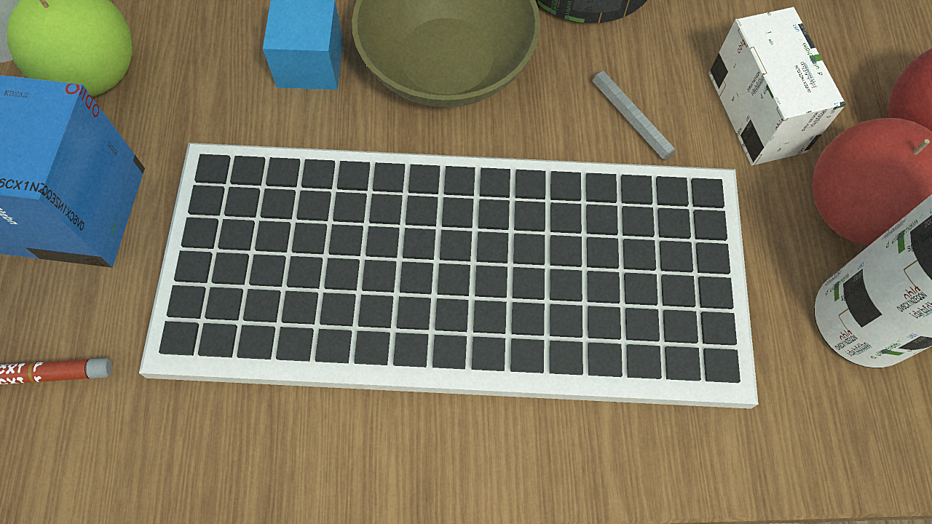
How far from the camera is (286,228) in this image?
1.321 feet

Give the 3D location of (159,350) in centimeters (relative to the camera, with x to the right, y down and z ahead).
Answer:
(-14.9, 4.3, 37.7)

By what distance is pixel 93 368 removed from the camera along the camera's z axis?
38.0 cm

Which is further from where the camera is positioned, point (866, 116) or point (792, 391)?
point (866, 116)

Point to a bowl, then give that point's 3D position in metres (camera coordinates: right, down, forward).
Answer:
(445, 46), at (-0.012, -0.129, 0.464)

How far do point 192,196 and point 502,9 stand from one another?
209mm

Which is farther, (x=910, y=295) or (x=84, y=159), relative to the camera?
(x=84, y=159)

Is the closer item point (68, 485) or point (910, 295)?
point (910, 295)

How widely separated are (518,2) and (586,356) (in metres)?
0.211

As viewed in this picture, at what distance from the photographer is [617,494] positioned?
370mm

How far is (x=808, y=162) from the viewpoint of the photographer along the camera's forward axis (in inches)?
17.38

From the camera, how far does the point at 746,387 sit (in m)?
0.376

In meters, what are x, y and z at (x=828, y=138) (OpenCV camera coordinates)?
(0.209, -0.071, 0.448)

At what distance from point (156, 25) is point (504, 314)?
282 millimetres

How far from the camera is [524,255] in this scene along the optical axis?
1.307 feet

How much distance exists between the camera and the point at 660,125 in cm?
45.0

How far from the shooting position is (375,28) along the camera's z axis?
0.452 metres

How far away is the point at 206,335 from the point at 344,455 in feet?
0.293

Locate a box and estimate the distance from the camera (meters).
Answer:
[775,86], 0.401 meters
